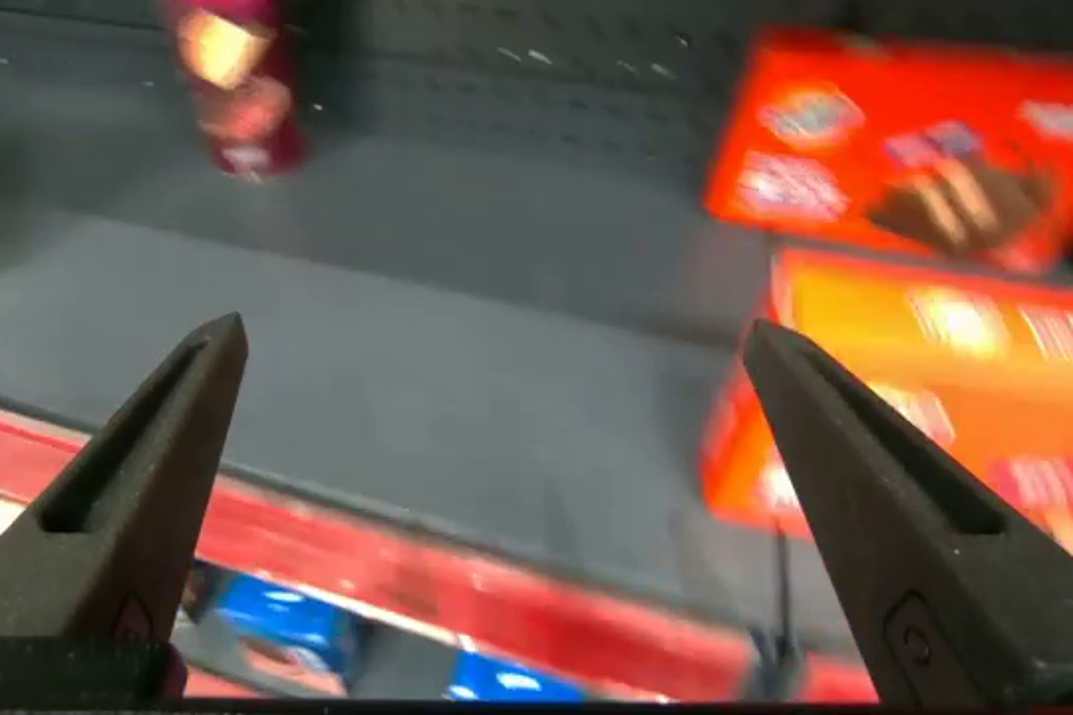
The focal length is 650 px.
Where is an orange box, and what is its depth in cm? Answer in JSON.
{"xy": [909, 145], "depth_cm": 33.4}
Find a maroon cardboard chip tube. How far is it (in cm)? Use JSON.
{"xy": [233, 52], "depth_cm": 37.8}
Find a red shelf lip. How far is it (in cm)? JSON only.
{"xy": [609, 642], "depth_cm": 24.8}
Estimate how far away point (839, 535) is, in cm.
9.4
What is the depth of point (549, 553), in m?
0.255
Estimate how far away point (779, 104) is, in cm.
34.0
